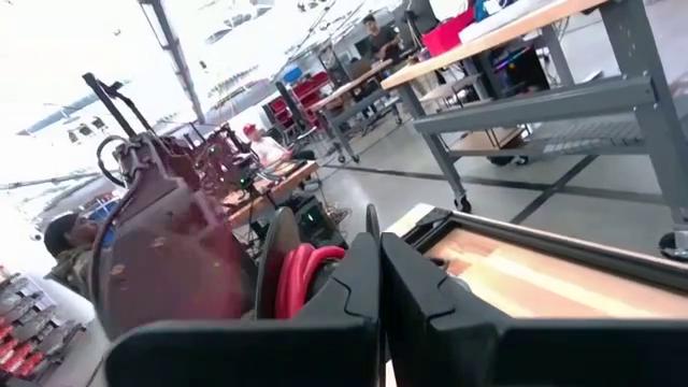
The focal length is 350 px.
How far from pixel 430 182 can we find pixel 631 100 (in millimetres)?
2038

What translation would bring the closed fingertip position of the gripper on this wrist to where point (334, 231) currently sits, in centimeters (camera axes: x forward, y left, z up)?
(277.6, 7.4, -31.9)

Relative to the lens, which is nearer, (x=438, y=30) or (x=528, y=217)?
(x=438, y=30)

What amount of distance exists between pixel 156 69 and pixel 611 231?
486.5cm

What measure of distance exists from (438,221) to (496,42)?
82.9 cm

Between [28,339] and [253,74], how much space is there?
13.829ft

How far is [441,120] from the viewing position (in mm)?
1843

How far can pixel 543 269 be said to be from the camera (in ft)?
1.566

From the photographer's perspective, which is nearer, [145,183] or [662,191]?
[145,183]

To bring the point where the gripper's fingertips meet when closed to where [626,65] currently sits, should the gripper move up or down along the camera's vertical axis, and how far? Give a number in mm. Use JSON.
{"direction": "up", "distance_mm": 380}

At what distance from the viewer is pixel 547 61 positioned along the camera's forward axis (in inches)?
112.70

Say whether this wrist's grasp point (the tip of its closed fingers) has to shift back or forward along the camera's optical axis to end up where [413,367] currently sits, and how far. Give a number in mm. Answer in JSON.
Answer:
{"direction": "back", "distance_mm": 39}

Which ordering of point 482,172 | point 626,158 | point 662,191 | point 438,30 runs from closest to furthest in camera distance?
point 662,191 < point 438,30 < point 626,158 < point 482,172

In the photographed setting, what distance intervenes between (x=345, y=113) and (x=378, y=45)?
111.2 centimetres

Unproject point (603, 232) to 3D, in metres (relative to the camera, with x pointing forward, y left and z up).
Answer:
(1.502, -1.142, -0.184)

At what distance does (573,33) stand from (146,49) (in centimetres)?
461.5

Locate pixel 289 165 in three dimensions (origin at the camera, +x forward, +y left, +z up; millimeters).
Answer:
(2393, 363, 178)

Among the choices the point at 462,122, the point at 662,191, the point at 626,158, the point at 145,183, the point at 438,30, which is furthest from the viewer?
the point at 626,158

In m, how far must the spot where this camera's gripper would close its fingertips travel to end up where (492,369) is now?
0.068

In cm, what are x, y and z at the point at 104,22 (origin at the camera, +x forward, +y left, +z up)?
(344.6, 238.5, 169.3)

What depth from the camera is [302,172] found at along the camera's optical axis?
2.142 metres

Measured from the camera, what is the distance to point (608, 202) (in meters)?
1.639

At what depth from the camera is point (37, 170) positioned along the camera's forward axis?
4.312m

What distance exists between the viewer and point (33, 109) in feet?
13.543

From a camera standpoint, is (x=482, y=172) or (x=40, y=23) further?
(x=40, y=23)

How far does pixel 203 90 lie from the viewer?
4853mm

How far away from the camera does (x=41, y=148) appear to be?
4.306 meters
